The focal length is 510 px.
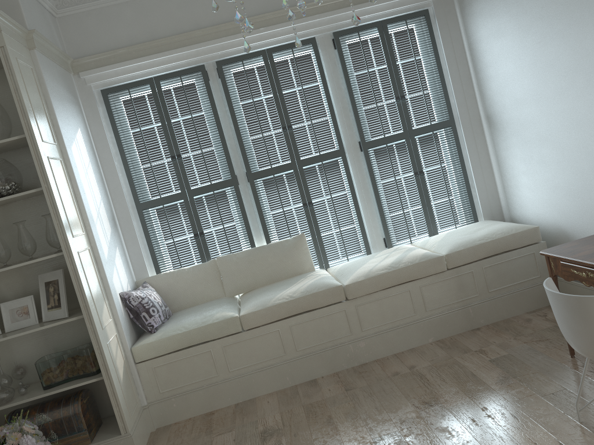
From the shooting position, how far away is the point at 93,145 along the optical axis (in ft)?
13.6

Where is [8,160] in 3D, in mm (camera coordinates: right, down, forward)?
(-1886, -408, 3369)

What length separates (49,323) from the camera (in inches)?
127

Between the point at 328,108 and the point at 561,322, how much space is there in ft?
8.94

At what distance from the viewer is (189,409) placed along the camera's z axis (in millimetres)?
3664

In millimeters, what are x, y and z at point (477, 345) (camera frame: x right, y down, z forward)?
(1252, 857, 3575)

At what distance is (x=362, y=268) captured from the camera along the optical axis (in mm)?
3945

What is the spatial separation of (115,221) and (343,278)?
1.89 meters

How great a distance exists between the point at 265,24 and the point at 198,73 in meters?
0.70

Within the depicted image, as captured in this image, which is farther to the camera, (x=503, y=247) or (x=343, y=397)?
(x=503, y=247)

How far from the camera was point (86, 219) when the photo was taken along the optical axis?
347 cm

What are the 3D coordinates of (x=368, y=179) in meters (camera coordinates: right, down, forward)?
(0.63, -0.38, 4.53)

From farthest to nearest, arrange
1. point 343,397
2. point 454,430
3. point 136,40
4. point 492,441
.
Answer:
point 136,40 > point 343,397 > point 454,430 > point 492,441

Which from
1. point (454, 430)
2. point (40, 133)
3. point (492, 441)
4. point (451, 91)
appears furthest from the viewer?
point (451, 91)

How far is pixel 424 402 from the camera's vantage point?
9.83 ft

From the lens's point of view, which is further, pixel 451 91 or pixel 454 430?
pixel 451 91

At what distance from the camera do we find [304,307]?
371 centimetres

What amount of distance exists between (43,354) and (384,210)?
9.41ft

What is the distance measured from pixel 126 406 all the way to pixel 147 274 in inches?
51.1

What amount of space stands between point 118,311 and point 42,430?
33.2 inches

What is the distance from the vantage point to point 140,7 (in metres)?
4.18

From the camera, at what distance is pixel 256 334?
369 cm

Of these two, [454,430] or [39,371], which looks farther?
[39,371]
